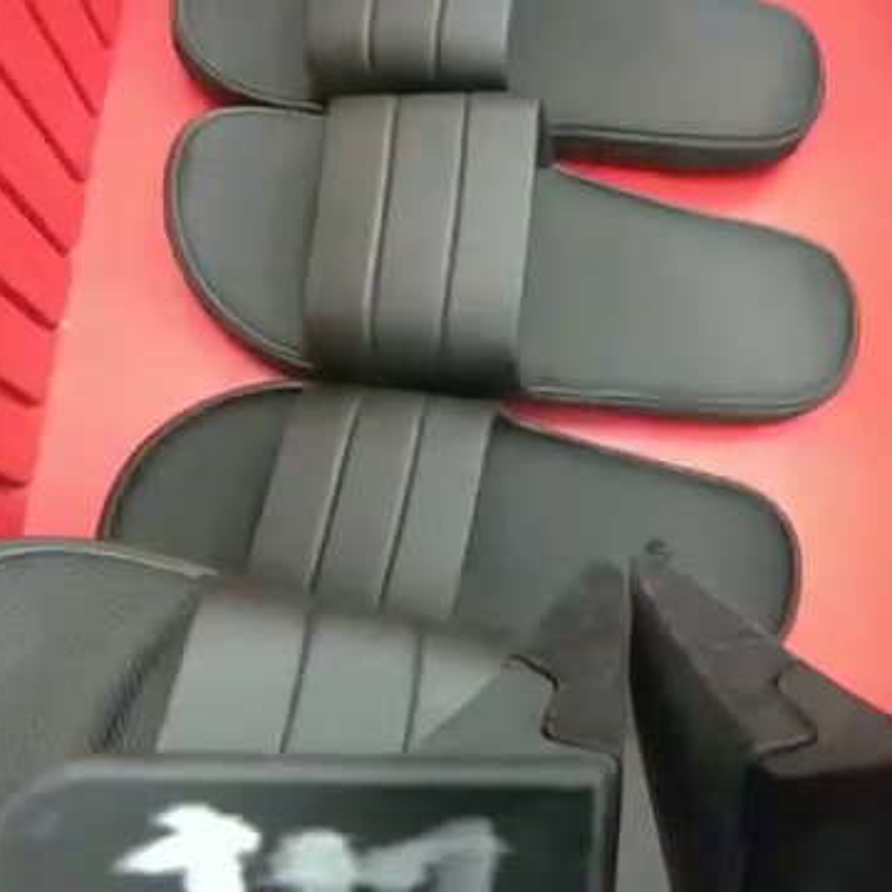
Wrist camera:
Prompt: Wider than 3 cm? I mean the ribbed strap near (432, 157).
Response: yes

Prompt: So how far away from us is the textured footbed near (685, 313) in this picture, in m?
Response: approx. 0.339 m

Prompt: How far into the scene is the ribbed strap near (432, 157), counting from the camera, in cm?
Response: approx. 30.0 cm

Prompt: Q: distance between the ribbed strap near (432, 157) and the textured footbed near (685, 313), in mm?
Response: approx. 120 mm

